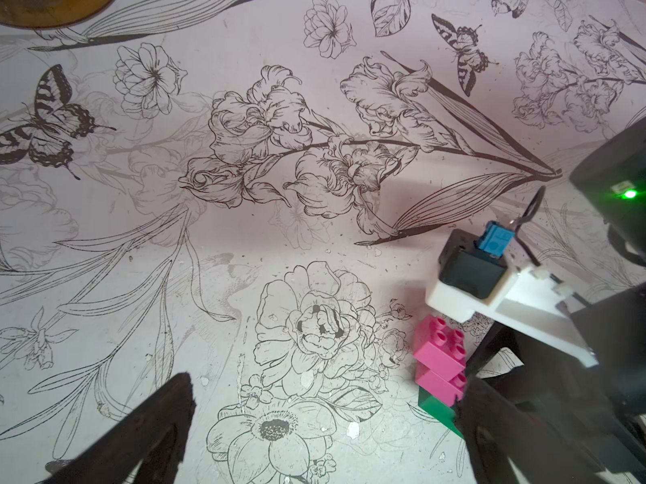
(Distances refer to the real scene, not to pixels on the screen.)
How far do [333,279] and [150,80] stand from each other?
22.4cm

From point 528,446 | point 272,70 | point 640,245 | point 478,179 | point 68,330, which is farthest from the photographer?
point 478,179

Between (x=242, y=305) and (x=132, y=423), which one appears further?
(x=242, y=305)

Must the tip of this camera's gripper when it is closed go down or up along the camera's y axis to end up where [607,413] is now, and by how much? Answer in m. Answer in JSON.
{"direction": "down", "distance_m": 0.031}

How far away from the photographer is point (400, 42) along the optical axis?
29.0cm

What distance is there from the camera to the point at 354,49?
0.277 metres

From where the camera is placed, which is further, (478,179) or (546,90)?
(546,90)

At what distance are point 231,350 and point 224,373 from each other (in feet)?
0.055

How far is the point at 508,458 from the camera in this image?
0.073 metres

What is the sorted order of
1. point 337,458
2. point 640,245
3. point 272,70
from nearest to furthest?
point 640,245, point 337,458, point 272,70

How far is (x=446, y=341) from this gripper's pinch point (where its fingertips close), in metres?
0.140

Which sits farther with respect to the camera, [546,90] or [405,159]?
[546,90]

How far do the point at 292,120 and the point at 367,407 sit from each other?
0.249 meters

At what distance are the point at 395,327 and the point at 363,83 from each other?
227 mm

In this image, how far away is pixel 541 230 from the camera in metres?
0.297

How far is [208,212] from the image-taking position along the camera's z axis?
22.8 cm

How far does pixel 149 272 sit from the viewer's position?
0.214 metres

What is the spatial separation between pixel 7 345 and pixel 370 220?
283mm

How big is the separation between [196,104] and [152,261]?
5.13 inches

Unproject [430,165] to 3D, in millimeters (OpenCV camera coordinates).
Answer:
(111, -75, 278)

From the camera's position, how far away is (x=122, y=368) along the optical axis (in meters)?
0.203

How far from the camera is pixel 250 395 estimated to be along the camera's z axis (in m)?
0.218

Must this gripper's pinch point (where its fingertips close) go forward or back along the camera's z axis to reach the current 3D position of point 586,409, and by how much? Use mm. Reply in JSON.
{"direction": "forward", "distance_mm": 43}

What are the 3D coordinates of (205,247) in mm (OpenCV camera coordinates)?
(-96, 4, 225)

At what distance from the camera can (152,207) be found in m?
0.220

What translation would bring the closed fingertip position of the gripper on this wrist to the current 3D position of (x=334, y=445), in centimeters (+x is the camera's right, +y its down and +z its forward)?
(0.8, 10.8, 13.0)

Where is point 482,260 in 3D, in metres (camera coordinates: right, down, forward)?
(0.091, 0.010, 0.154)
